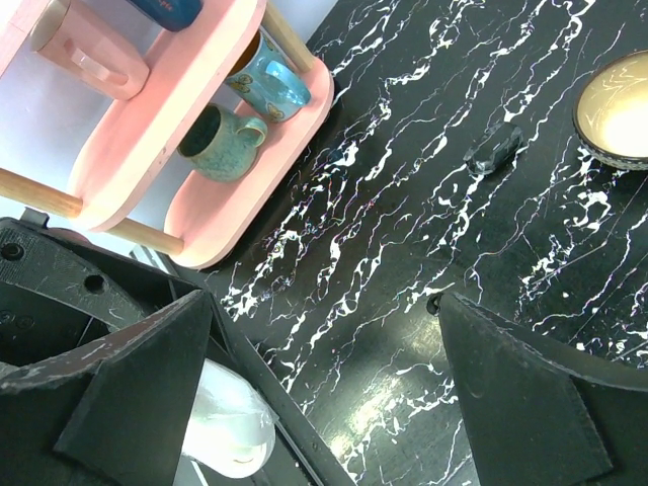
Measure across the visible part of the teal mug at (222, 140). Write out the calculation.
Physical span: about 10.1 cm
Edge pixels: (205, 176), (235, 115)
Span in pixels = sqrt((235 - 205)^2 + (176 - 115)^2) = 68 px
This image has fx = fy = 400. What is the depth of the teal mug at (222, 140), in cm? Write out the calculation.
Depth = focal length * physical span / span in pixels = 400 * 10.1 / 68 = 59.4 cm
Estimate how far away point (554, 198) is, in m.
0.409
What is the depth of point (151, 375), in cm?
9.8
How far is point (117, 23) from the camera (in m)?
0.533
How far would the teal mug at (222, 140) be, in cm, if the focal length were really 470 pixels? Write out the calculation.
Depth = focal length * physical span / span in pixels = 470 * 10.1 / 68 = 69.8 cm
